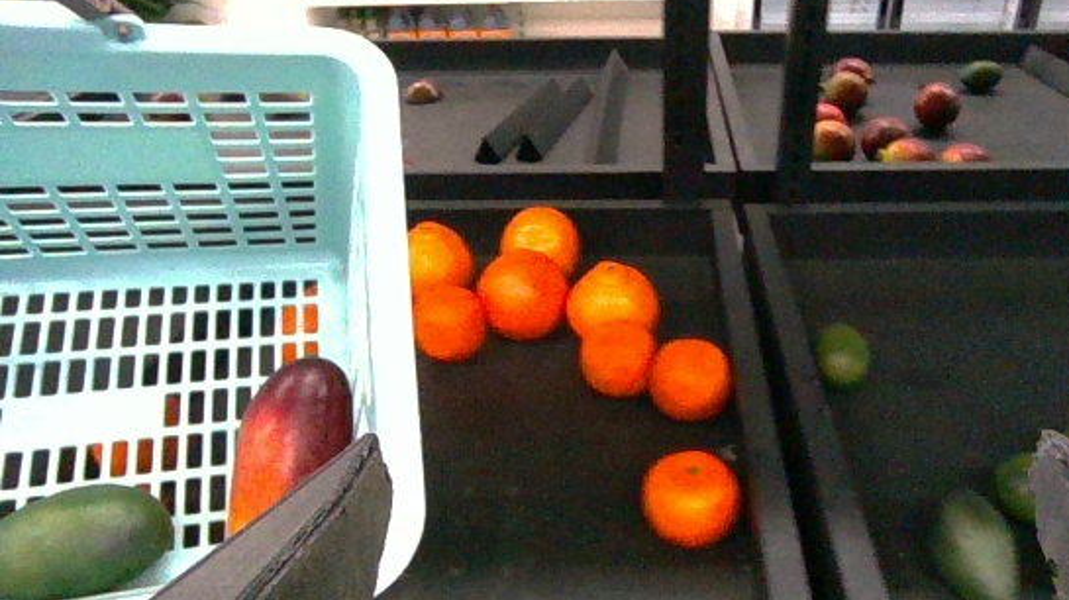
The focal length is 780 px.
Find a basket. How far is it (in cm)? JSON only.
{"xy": [203, 197], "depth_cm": 45.7}
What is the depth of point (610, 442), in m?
0.726
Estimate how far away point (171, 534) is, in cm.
42.7
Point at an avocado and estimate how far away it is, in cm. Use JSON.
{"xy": [969, 536], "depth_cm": 57.3}
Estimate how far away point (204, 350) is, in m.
0.493
